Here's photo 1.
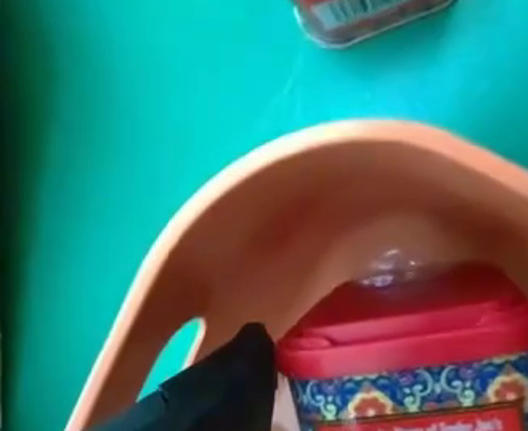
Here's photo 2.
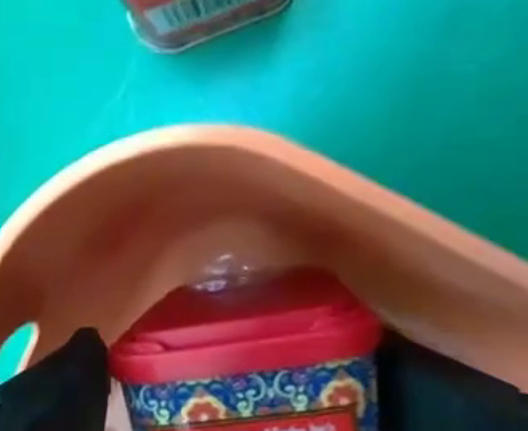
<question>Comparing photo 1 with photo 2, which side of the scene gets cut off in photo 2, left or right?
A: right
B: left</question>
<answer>B: left</answer>
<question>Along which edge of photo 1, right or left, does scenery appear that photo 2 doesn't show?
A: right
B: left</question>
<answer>B: left</answer>
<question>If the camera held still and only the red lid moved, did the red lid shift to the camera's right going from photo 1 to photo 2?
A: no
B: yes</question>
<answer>A: no</answer>
